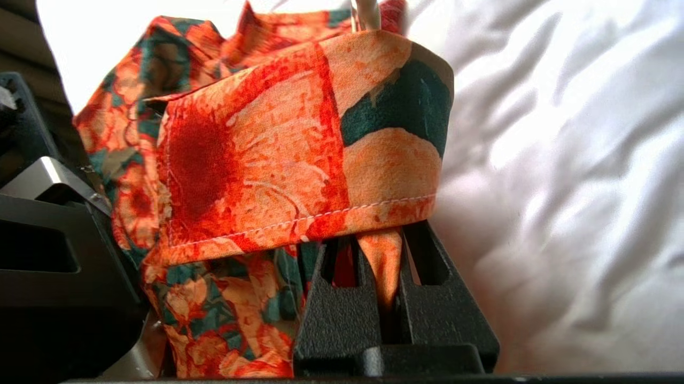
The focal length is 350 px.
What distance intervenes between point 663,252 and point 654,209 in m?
0.027

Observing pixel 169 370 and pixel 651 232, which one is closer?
pixel 651 232

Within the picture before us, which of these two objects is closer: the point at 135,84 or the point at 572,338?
the point at 572,338

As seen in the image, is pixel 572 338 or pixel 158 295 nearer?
pixel 572 338

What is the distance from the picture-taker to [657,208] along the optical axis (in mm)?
213

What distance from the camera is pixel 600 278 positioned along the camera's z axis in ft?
0.718

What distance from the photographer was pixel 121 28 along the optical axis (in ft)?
1.458

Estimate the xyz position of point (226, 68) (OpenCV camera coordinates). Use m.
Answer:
(-0.120, -0.124, 0.351)

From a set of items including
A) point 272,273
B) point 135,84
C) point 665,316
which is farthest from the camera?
point 135,84

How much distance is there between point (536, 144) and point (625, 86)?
0.064 metres

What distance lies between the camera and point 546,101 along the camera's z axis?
247mm

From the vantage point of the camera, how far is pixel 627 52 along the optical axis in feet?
0.754

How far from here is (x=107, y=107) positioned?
1.435ft

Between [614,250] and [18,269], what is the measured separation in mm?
549

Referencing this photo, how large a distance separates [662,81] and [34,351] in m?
0.565

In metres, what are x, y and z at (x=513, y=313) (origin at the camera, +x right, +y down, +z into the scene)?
(0.118, 0.086, 0.237)

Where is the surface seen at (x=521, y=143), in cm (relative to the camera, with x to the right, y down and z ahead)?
(12.9, -3.3, 25.1)

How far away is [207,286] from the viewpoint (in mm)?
356

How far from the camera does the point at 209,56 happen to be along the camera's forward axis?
373 mm

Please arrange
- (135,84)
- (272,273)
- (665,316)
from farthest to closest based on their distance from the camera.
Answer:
1. (135,84)
2. (272,273)
3. (665,316)

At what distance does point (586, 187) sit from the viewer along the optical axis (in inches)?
9.05

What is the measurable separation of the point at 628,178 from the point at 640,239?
39mm

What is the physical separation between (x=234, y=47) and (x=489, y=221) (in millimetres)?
294
